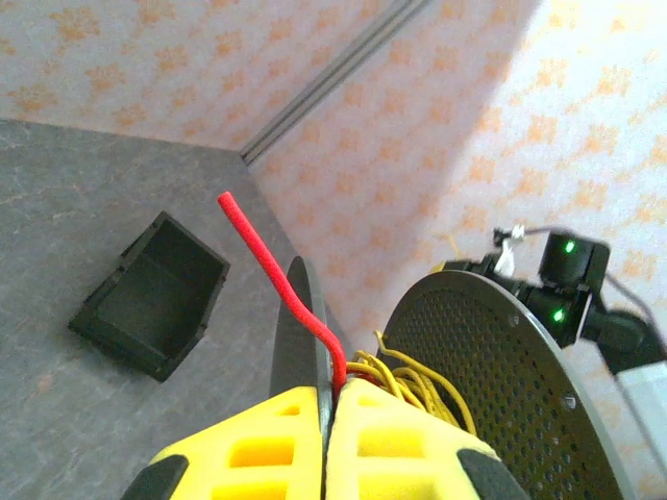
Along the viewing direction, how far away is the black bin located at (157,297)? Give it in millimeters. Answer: Its depth is about 557 mm.
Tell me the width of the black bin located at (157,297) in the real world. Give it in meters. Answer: I'd estimate 0.120 m.
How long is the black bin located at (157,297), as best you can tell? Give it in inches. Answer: Somewhere around 7.2 in.
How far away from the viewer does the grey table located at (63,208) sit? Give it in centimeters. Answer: Approximately 52.0 cm.
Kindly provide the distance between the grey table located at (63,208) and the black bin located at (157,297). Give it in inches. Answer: It's about 6.4 in.
